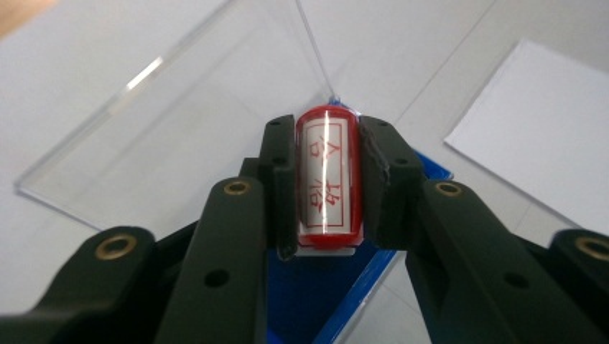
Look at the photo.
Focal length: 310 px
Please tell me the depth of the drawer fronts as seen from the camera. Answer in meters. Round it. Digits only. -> not in frame
